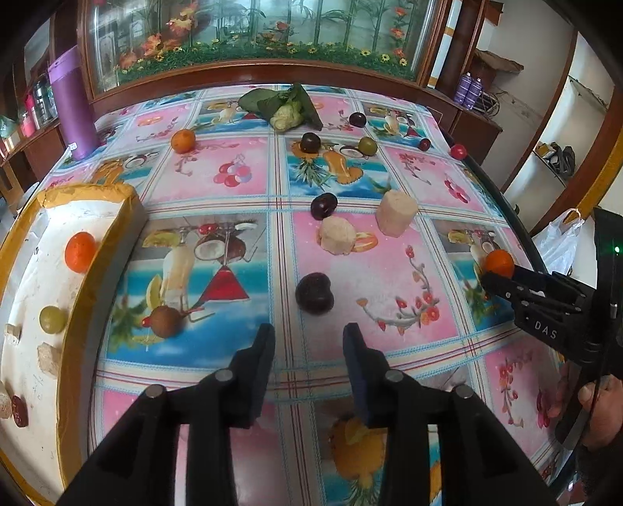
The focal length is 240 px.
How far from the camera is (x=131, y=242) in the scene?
0.156m

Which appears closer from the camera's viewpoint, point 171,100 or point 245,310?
point 245,310

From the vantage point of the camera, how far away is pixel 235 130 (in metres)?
0.286

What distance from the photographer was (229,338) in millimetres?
140

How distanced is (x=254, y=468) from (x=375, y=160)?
1.091 ft

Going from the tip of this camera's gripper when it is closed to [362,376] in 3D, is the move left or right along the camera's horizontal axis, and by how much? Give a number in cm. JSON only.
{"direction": "right", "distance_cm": 2.0}

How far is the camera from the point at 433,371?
0.464 ft

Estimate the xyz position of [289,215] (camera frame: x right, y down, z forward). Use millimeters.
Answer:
(-16, -45, 201)

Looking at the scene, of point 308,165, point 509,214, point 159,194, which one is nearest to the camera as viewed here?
point 159,194

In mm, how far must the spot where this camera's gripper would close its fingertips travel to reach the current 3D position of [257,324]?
36

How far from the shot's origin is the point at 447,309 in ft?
0.560

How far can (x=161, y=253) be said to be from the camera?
0.545 feet

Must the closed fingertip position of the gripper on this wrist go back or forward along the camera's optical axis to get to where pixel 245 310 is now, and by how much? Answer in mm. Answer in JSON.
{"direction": "forward", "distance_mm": 21}

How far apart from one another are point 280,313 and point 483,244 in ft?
0.785

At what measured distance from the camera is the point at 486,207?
0.270 metres

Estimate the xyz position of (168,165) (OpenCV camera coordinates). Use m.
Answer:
(-0.165, -0.122, 0.230)

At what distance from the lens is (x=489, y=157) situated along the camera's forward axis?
1101 mm

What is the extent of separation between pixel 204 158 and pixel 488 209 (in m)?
0.385

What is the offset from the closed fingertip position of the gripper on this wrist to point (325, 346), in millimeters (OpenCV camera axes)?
(12, 15, 15)

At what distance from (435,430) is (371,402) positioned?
10.7 cm

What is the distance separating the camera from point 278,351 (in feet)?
0.460

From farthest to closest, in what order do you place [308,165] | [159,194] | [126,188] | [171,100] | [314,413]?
[171,100] > [308,165] > [159,194] > [126,188] > [314,413]

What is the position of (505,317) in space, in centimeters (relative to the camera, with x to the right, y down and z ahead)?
(19.4, 4.8, 17.2)

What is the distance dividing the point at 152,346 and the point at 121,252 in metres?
0.077

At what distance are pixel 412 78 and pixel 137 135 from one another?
4.348ft

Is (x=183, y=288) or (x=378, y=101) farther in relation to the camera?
(x=378, y=101)

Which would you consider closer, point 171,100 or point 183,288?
point 183,288
